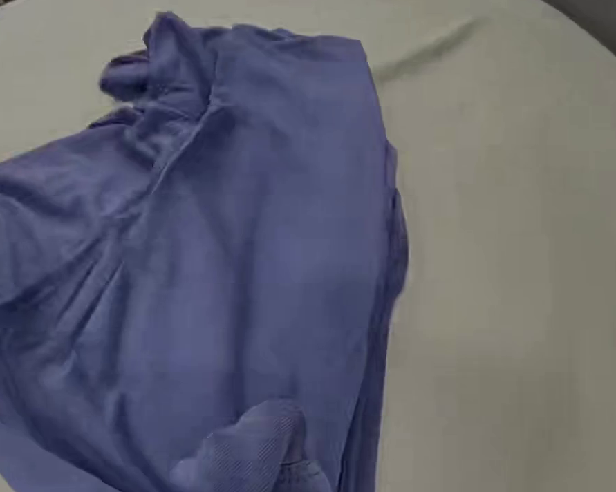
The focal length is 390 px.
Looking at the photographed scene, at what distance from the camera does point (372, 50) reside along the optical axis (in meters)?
0.39

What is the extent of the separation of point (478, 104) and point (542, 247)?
0.17 metres

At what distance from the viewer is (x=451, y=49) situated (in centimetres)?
42.0

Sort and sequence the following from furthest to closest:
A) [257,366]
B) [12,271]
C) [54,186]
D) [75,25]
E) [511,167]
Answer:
[75,25]
[511,167]
[54,186]
[12,271]
[257,366]

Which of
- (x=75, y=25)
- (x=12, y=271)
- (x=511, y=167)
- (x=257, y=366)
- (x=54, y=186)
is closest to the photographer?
(x=257, y=366)

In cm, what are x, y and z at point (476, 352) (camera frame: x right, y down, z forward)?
(8.0, 4.5, 16.9)

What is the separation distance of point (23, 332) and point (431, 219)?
0.699 feet

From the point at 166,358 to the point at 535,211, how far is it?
23.9 cm

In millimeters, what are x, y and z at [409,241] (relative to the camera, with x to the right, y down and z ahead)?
(55, -4, 210)

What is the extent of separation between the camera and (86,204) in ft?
0.68

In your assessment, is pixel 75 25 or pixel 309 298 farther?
pixel 75 25

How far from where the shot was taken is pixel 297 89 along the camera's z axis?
270 millimetres

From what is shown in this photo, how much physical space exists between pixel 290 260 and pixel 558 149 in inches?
11.09

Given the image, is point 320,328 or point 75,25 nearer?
point 320,328

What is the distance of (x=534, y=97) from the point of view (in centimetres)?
36.1

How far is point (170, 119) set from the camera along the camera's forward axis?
0.843 ft

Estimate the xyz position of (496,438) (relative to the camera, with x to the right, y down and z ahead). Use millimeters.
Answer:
(84, 76, 143)

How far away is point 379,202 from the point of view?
0.700ft

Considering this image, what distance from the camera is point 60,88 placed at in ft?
1.16

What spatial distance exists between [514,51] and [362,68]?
0.31 meters

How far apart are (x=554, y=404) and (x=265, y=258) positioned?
0.485ft

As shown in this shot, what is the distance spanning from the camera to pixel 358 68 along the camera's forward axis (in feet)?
0.97

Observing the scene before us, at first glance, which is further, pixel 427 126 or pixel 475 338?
pixel 427 126
